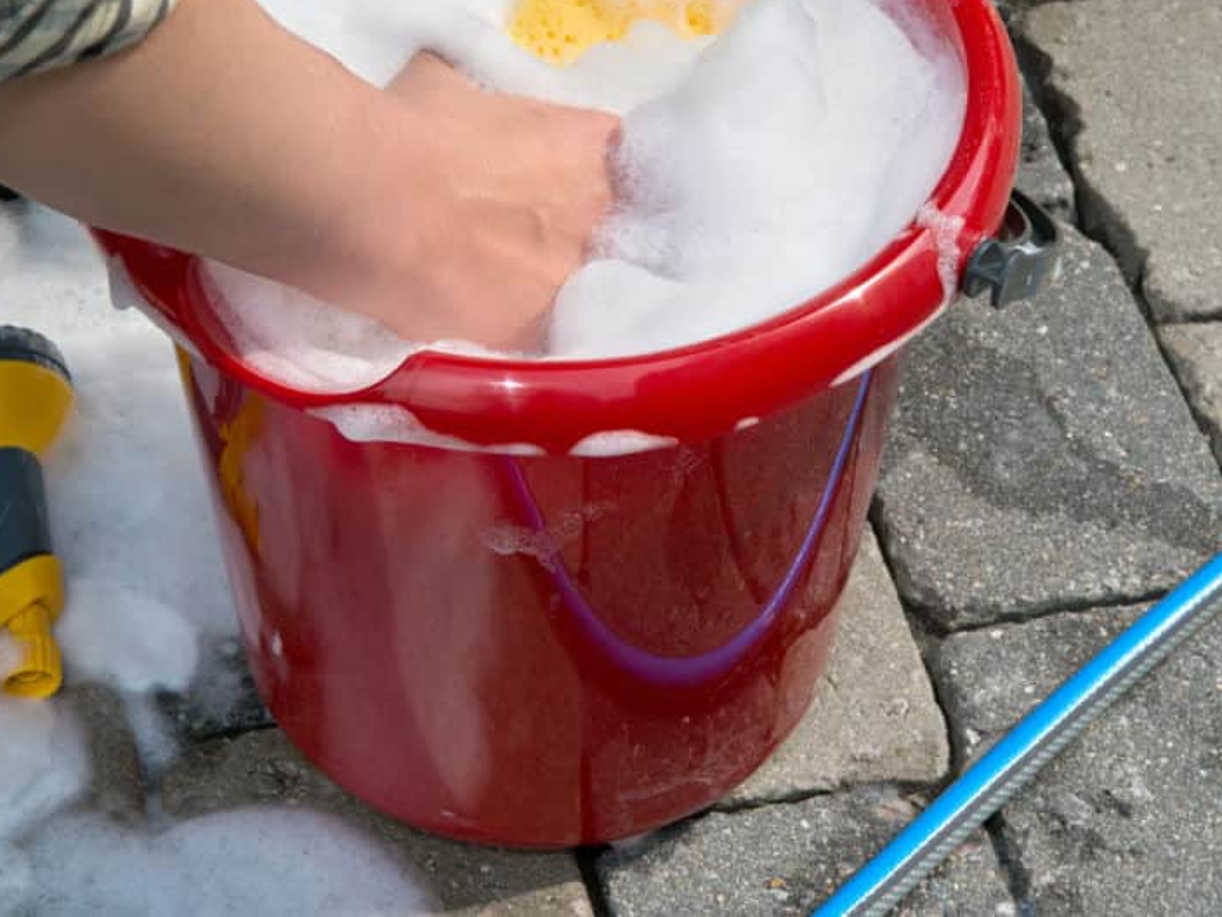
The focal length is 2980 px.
Q: What's the distance from my viewpoint to the red bucket at (561, 549)?
A) 522 mm
B) 1722 mm
C) 948 mm
D) 287 mm
A: C)
Q: What's the distance from my viewpoint to the gray paver block at (1047, 457)?
A) 1224 mm
B) 2220 mm
A: A)
Q: What's the distance from my viewpoint to the red plastic bucket rim?
A) 875 mm
B) 1534 mm
A: A)
Q: What's the distance from my viewpoint to pixel (733, 572)?
A) 989 mm
B) 559 mm
A: A)
Q: What's the distance from my viewpoint to pixel (1207, 745)?
A) 292 mm
B) 2235 mm
C) 575 mm
D) 1134 mm
A: D)
Q: What's the distance from my viewpoint to pixel (978, 339)?
A) 9622 mm
B) 1266 mm
C) 4894 mm
D) 2490 mm
A: B)
